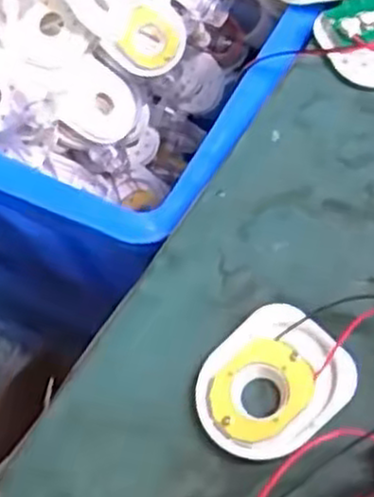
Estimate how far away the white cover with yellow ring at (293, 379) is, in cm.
28.7
